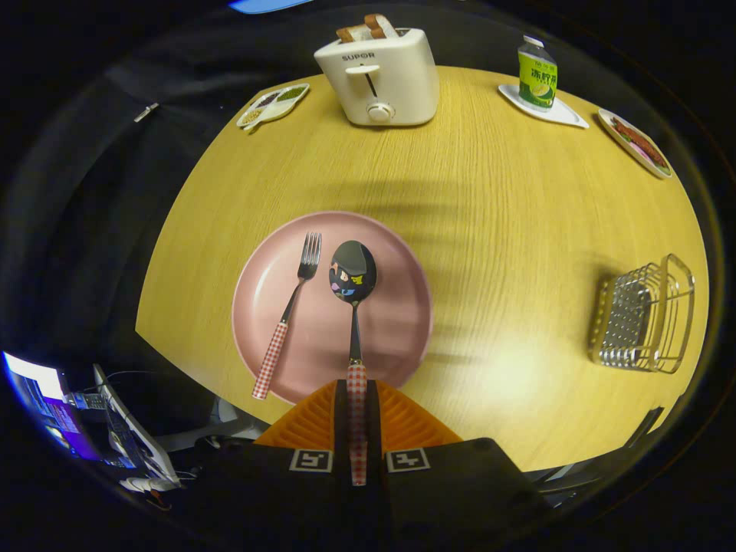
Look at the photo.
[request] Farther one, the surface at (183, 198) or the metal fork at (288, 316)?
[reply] the surface at (183, 198)
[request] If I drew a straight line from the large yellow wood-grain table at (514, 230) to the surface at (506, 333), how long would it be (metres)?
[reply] approx. 0.121 m
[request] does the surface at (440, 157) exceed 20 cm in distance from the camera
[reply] yes
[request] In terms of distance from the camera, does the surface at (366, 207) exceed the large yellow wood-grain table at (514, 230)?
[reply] yes
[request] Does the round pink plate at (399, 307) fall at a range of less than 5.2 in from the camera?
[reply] no
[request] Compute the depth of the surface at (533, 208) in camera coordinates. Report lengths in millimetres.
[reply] approx. 226 mm
